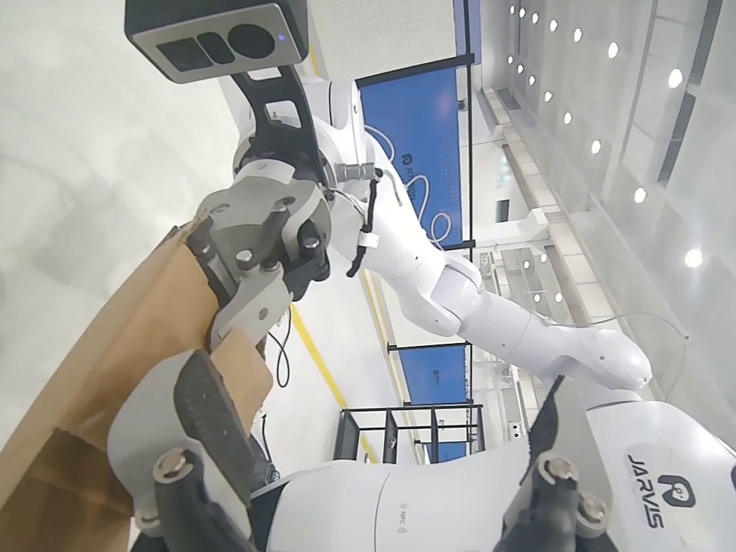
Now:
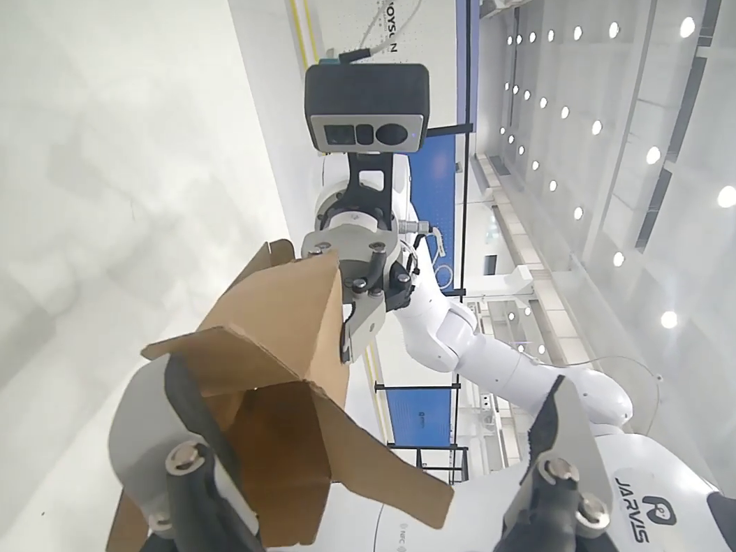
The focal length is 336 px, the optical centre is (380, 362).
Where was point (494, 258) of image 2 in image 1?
[506, 203]
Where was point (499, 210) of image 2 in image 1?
[510, 149]
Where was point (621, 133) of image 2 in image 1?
[640, 55]
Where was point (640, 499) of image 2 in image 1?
[656, 479]
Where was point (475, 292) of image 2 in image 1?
[487, 241]
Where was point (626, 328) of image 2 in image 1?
[648, 270]
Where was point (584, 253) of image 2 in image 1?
[603, 191]
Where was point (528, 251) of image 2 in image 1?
[542, 192]
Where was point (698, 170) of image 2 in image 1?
[723, 93]
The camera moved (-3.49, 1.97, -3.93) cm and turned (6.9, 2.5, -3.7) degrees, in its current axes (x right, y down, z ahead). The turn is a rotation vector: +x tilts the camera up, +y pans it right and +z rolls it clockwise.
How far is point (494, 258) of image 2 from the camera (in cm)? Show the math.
Same point in image 1: (506, 203)
Lens distortion: small
Without the rotation = (506, 203) rotated by (-6.9, -2.5, 3.7) degrees = (492, 259)
Disparity in x = 492 − 494 = -2 px, too small to triangulate
Estimated depth ≈ 637.7 cm
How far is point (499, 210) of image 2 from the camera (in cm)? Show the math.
Same point in image 1: (510, 149)
Lens distortion: too large to triangulate
Estimated depth ≈ 647.5 cm
